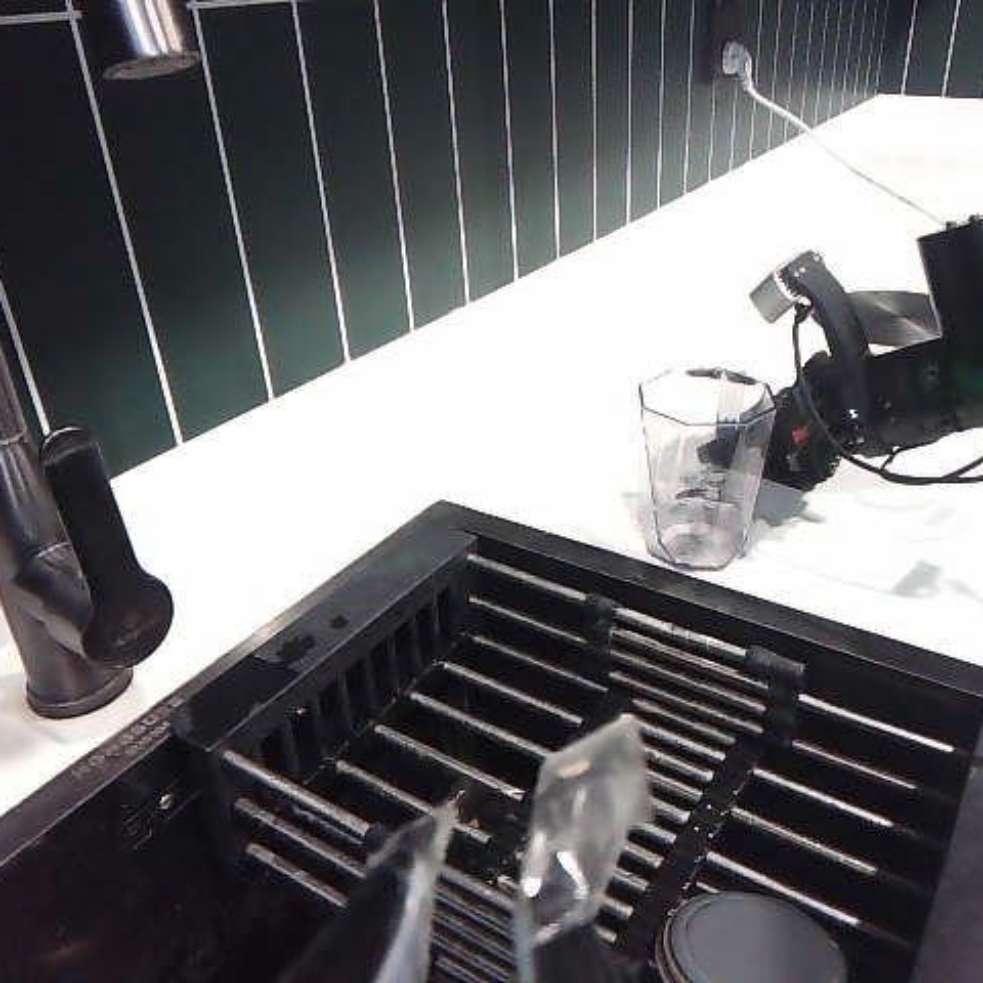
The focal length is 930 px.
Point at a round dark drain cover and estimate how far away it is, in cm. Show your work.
Position in the image: (732, 936)
Edge pixels: (662, 937), (830, 937)
Apparent span = 830 − 662 = 168 px
True span ≈ 7.4 cm
Depth = focal length × true span / apparent span = 930 × 7.4 / 168 = 41.0 cm
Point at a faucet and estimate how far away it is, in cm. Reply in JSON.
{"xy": [84, 609], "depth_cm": 38.8}
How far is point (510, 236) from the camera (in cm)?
83.3
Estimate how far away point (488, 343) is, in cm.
82.8
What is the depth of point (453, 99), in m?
0.720
